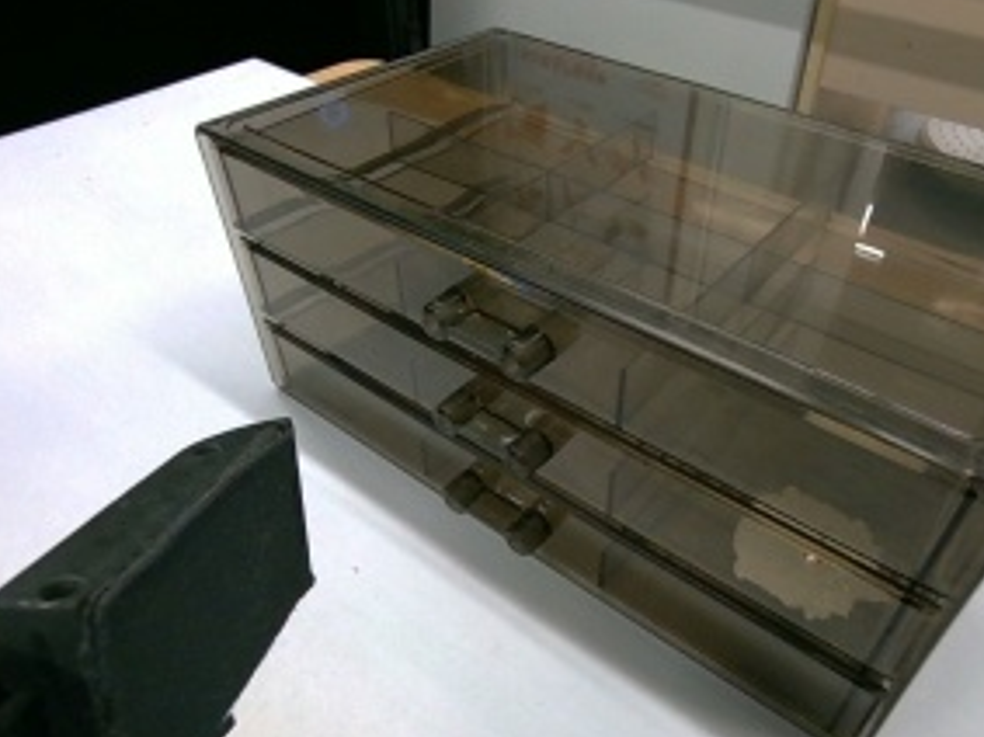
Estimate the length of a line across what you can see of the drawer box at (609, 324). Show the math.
True span ~ 16.0 cm
Endpoints: (485, 523), (749, 102)
Apparent span = sqrt((749 - 485)**2 + (523 - 102)**2) = 497 px
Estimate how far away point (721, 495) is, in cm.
17.0
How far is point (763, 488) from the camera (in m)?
0.161
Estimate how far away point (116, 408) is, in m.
0.281
